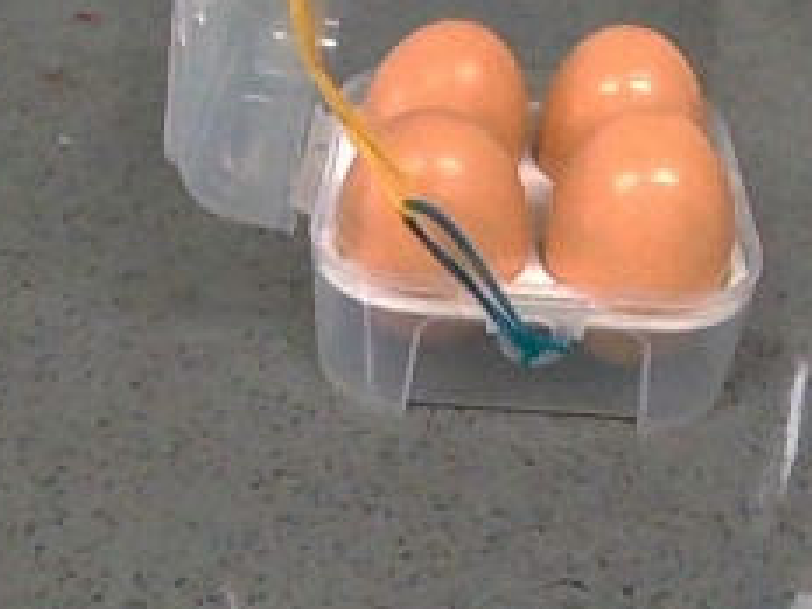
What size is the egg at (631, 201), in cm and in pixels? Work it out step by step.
Real size ≈ 3.9 cm
Edges: (551, 201), (733, 201)
Apparent size = 733 - 551 = 182 px
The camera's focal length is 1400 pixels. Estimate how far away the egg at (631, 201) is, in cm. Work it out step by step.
Depth = focal length × real size / apparent size = 1400 × 3.9 / 182 = 30.0 cm
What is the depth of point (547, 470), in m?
0.30
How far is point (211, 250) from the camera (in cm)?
36.2
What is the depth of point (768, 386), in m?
0.33
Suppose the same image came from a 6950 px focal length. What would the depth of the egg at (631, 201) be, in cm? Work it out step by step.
Depth = focal length × real size / apparent size = 6950 × 3.9 / 182 = 148.9 cm
